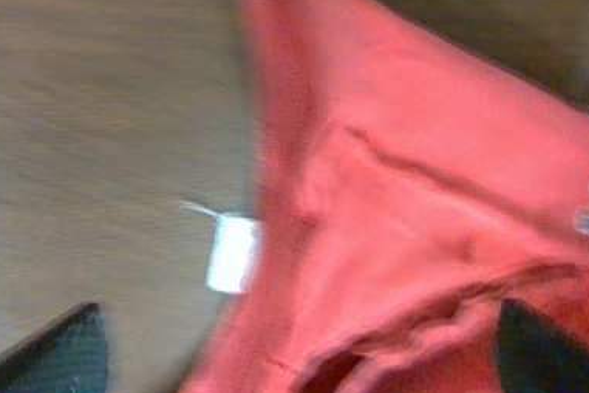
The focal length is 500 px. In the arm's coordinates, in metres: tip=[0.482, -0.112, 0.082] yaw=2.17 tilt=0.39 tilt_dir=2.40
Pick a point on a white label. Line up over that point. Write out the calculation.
White label: pixel (235, 235)
Where the gripper would land: (208, 159)
Error right in the picture ≈ 0.009 m
Error up in the picture ≈ -0.031 m
Picture right, in the arm's axes = (cos(yaw), sin(yaw)) = (cos(2.17), sin(2.17)) = (-0.564, 0.826)
Picture up, in the arm's axes = (-sin(yaw), cos(yaw)) = (-0.826, -0.564)
Move = error right * picture right + error up * picture up = 0.009 * (-0.564, 0.826) + (-0.031) * (-0.826, -0.564) = (0.021, 0.025) m
New position = tip + move = (0.482, -0.112) + (0.021, 0.025) = (0.503, -0.087) m
Length of the move = sqrt(0.021^2 + 0.025^2) = 0.033 m
Lined up before the move (within 0.02 m)? 0.033 >= 0.02, so no
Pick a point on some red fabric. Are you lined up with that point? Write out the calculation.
Red fabric: pixel (435, 170)
Where the gripper would land: (208, 159)
Error right in the picture ≈ 0.085 m
Error up in the picture ≈ -0.011 m
Picture right, in the arm's axes = (cos(yaw), sin(yaw)) = (cos(2.17), sin(2.17)) = (-0.564, 0.826)
Picture up, in the arm's axes = (-sin(yaw), cos(yaw)) = (-0.826, -0.564)
Move = error right * picture right + error up * picture up = 0.085 * (-0.564, 0.826) + (-0.011) * (-0.826, -0.564) = (-0.039, 0.076) m
New position = tip + move = (0.482, -0.112) + (-0.039, 0.076) = (0.443, -0.036) m
Length of the move = sqrt((-0.039)^2 + 0.076^2) = 0.085 m
Lined up (within 0.02 m)? 0.085 >= 0.02, so no
